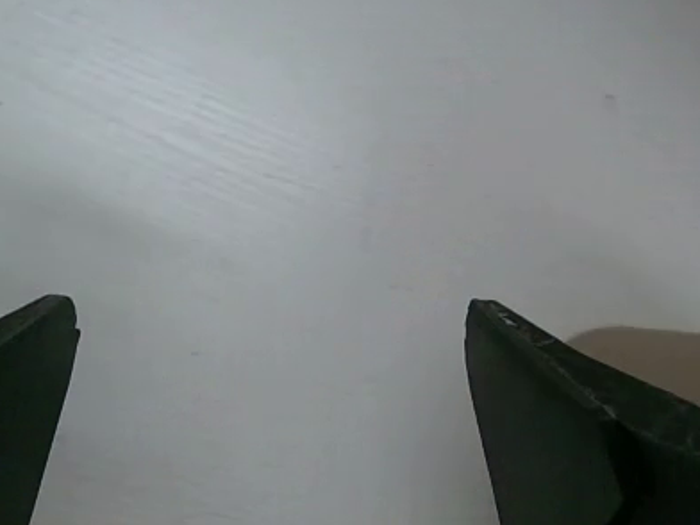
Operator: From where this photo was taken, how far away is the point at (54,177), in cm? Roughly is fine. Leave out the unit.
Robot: 32
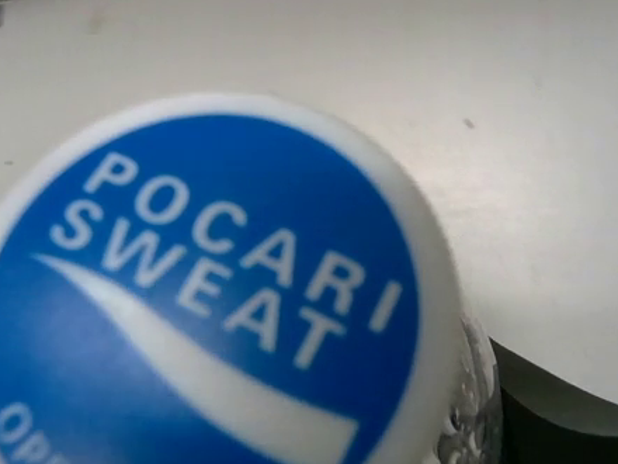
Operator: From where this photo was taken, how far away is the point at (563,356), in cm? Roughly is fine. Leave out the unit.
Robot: 46
